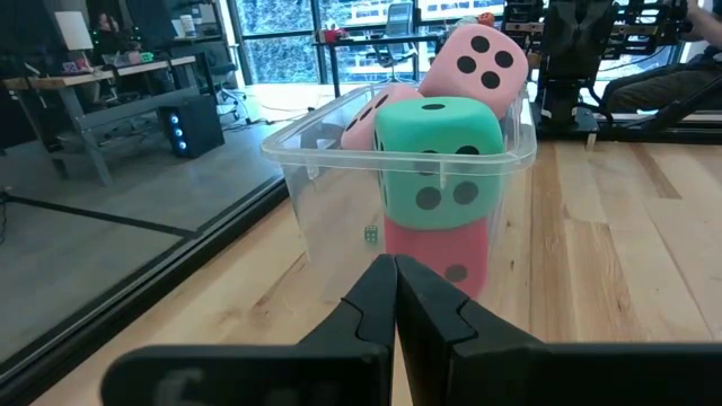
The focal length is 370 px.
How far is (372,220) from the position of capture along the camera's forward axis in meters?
0.27

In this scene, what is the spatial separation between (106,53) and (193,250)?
3781 millimetres

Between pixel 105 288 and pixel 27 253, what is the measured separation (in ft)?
2.68

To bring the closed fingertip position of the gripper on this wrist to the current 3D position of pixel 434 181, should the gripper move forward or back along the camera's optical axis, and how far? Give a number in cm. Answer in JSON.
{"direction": "forward", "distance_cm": 12.3}

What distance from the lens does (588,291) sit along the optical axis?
31.3 centimetres

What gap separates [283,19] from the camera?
4920 millimetres

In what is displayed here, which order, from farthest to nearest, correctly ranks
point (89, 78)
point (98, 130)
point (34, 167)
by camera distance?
point (34, 167)
point (98, 130)
point (89, 78)

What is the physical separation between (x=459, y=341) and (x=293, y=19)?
552.9cm

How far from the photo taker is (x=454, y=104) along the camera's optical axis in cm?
26.6

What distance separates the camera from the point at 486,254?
0.29m

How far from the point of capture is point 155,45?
3603 millimetres

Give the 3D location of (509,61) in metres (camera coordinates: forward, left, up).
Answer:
(0.322, -0.130, 0.129)

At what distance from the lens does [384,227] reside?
10.63 inches

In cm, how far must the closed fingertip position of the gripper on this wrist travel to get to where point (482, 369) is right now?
6.2

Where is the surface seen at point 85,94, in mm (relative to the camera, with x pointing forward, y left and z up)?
(2934, 2261, 913)

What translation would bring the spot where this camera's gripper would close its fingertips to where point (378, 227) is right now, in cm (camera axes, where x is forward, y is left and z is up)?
(16.2, -0.1, 0.4)

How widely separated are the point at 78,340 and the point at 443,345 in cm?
34.7

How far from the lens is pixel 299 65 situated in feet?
16.93

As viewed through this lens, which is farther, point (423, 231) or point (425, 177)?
point (423, 231)

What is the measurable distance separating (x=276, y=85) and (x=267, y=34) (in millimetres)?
692

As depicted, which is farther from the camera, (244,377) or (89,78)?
(89,78)

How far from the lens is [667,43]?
449 millimetres

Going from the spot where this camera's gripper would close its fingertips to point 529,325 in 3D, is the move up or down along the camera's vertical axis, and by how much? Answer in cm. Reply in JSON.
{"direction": "down", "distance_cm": 7.5}

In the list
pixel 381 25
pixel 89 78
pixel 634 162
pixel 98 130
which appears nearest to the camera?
pixel 634 162

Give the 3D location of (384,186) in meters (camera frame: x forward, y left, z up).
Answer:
(0.245, -0.014, 0.013)

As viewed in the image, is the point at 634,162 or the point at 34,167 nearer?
the point at 634,162

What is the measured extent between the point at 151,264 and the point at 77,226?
915 millimetres
